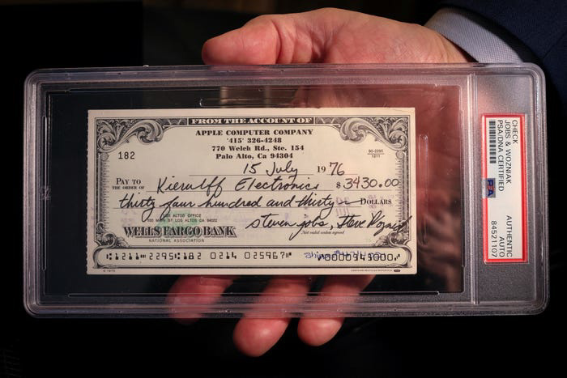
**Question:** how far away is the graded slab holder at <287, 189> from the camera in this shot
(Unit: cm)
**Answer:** approx. 27.9 cm

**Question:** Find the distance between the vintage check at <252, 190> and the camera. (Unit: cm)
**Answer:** approx. 28.0 cm

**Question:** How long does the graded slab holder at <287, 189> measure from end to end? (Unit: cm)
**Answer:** approx. 24.5 cm

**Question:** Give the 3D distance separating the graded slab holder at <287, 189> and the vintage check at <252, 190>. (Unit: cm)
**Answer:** approx. 1.6 cm

